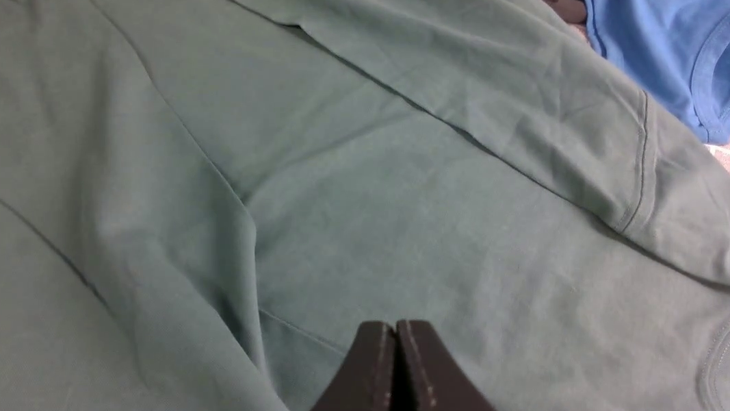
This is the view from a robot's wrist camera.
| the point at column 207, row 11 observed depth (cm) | 43.7 |
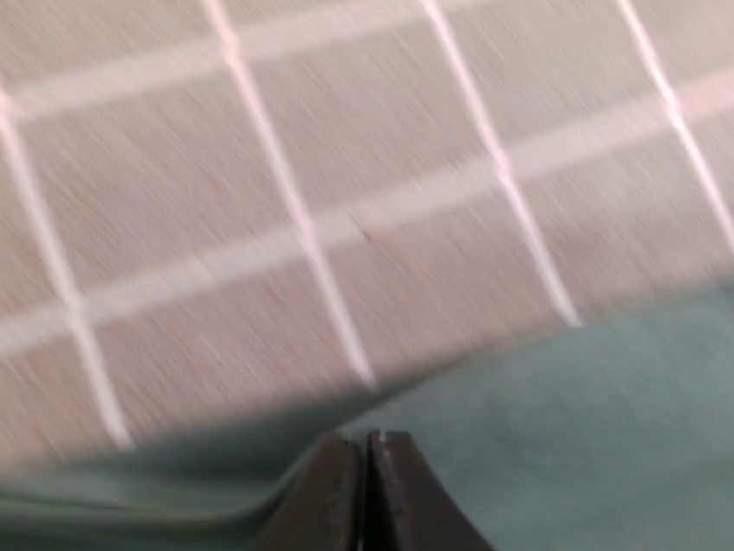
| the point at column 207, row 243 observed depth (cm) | 16.2 |
